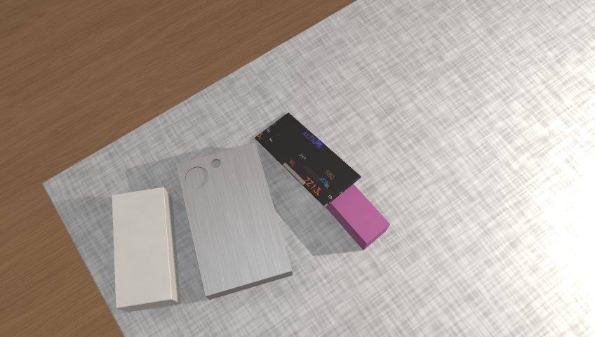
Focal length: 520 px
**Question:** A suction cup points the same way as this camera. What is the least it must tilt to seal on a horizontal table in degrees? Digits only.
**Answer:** 20

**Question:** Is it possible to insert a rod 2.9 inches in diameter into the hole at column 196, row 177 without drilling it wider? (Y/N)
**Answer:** N

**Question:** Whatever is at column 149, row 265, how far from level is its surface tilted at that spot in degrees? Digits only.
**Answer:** 0

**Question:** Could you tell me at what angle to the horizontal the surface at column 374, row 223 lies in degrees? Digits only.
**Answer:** 0

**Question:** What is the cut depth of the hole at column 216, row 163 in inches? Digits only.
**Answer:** 0.2

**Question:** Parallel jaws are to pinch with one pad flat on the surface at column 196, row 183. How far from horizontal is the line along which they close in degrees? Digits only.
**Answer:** 90

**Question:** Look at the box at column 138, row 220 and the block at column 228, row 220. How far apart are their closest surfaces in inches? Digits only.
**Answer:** 0.8

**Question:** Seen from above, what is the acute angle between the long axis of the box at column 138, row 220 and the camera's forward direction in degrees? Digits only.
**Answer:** 8

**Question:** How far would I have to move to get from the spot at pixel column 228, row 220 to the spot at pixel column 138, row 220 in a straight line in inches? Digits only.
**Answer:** 4.9

